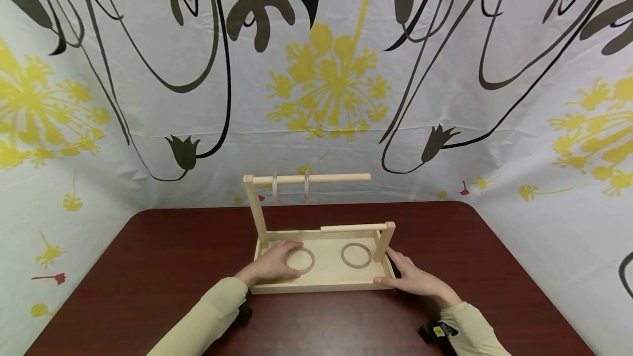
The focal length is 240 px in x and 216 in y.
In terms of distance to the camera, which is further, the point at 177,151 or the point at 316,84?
the point at 177,151

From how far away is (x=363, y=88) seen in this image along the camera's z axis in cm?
46.0

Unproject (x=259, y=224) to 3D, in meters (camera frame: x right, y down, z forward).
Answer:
(-0.113, 0.114, 0.519)

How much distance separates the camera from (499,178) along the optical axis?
0.598 metres

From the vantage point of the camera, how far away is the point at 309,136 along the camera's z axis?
1.753 feet

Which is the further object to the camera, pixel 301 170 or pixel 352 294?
pixel 301 170

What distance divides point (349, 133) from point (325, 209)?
0.296 meters

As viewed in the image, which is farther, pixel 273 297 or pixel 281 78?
pixel 273 297

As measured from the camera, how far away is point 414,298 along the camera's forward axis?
494mm

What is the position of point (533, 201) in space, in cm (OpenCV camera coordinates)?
(49.5, 5.9, 52.7)

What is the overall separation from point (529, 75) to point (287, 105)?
47.0 cm

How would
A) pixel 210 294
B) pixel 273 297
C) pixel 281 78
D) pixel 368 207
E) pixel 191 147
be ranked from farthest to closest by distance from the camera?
pixel 368 207 > pixel 191 147 > pixel 273 297 > pixel 281 78 > pixel 210 294

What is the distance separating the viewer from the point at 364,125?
51.6 cm

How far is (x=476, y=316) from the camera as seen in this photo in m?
0.379

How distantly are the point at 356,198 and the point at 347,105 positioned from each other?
333 millimetres

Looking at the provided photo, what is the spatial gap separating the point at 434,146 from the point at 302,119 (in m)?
0.338

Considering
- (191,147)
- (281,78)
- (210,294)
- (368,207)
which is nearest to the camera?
(210,294)

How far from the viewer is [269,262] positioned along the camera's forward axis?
0.464m

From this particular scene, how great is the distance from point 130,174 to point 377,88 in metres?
0.631

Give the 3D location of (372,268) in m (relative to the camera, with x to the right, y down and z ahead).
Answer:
(0.139, 0.231, 0.541)

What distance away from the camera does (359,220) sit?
0.708 metres

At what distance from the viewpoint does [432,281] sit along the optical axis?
1.427 ft

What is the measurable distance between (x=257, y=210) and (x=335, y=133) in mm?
253
